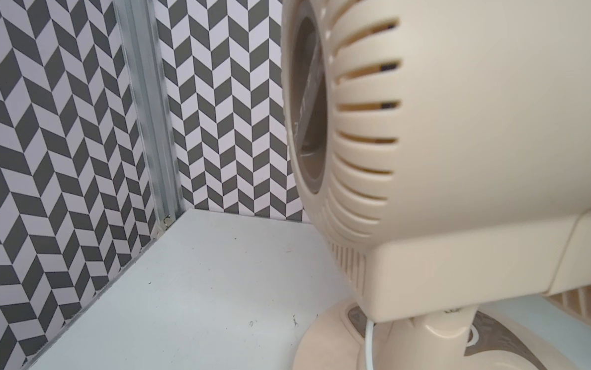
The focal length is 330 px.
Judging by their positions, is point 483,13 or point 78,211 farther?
point 78,211

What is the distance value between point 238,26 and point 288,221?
0.817ft

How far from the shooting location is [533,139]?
0.107 m

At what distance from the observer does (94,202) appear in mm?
392

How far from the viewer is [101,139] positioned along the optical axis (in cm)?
40.6

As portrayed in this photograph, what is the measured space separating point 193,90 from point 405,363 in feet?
1.354

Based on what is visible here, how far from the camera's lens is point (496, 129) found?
10.4 centimetres

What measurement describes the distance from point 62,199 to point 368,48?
372 millimetres

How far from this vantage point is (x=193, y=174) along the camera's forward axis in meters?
0.528

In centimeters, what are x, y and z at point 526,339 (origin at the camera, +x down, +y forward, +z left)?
(11.7, 27.3, -18.2)

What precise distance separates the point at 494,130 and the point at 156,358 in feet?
0.943

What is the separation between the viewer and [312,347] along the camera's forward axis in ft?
0.887

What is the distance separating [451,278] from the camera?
14.1 cm

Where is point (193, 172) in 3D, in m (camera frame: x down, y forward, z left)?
(-0.017, 0.526, 0.165)

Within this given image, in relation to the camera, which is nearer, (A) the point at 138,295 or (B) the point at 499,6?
(B) the point at 499,6

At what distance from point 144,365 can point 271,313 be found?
12.5 centimetres

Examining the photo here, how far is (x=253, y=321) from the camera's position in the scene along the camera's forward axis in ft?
1.026

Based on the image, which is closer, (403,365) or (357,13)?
(357,13)

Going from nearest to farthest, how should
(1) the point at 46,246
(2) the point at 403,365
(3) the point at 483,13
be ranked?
(3) the point at 483,13, (2) the point at 403,365, (1) the point at 46,246

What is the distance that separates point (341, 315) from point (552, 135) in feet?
0.776

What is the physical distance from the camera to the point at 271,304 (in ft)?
1.101

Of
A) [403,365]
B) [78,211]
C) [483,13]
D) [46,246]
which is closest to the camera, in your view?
[483,13]

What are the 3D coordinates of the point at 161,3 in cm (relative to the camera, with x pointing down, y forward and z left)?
(-21.2, 44.0, 17.2)
